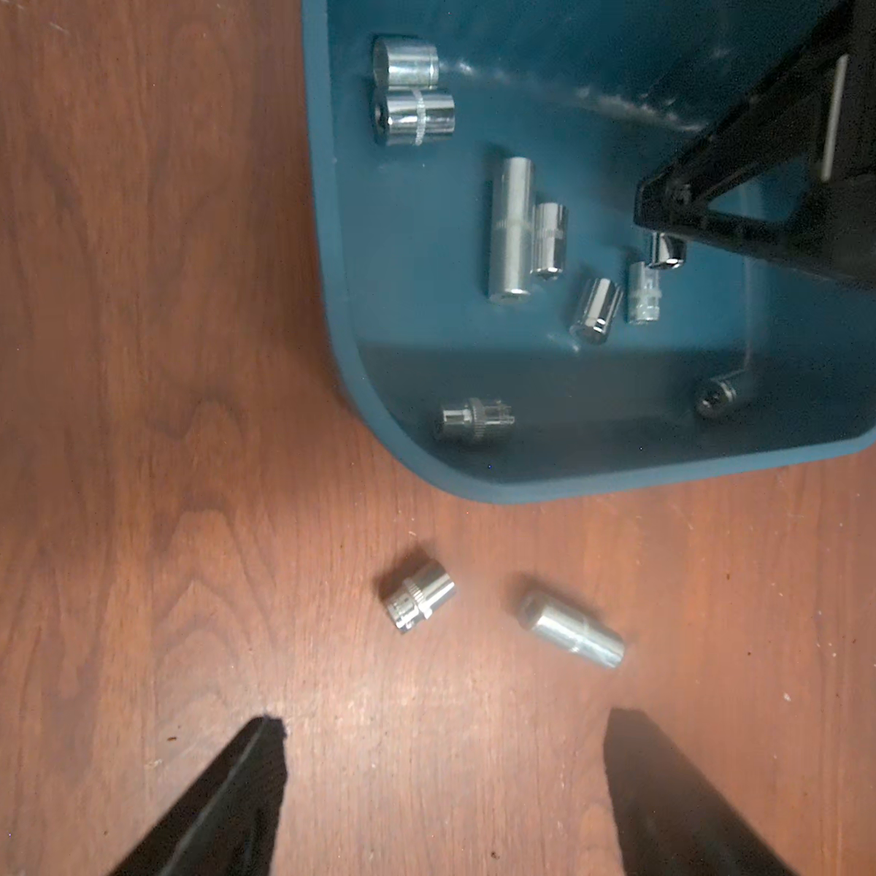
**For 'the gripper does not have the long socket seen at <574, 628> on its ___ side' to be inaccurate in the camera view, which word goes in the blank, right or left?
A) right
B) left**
A)

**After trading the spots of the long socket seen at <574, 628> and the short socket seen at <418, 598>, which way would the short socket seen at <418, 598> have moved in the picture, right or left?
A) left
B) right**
B)

